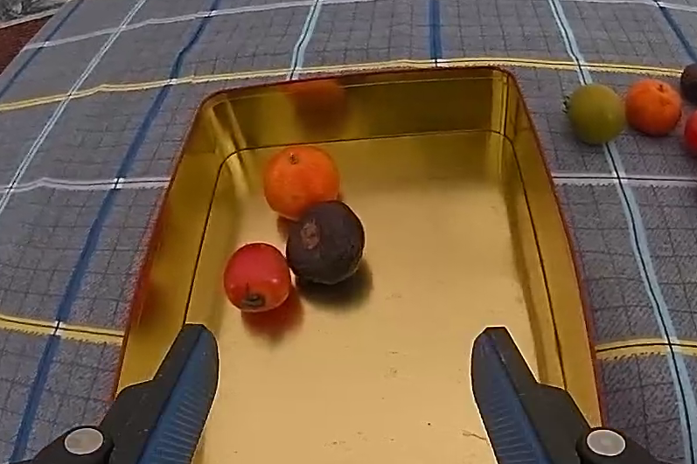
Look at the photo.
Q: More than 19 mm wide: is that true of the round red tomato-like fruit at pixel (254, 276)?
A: yep
